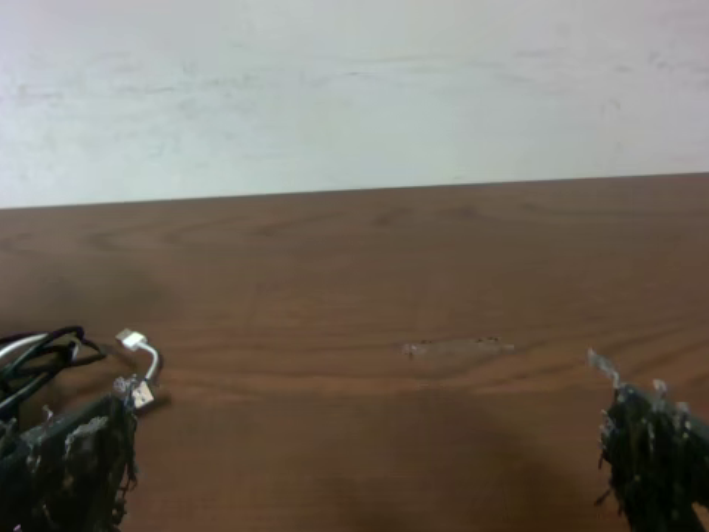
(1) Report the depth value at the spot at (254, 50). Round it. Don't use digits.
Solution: Twenty-one inches.
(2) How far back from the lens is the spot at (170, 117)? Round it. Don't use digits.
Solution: Twenty-three inches.
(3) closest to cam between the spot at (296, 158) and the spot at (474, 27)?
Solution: The spot at (474, 27).
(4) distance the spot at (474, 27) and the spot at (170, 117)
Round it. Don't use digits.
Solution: Fourteen inches.
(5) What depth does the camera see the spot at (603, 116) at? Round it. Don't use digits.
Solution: Twenty-two inches.
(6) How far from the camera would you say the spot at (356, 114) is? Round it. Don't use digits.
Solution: Twenty-three inches.
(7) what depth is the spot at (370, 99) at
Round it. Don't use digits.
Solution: Twenty-two inches.
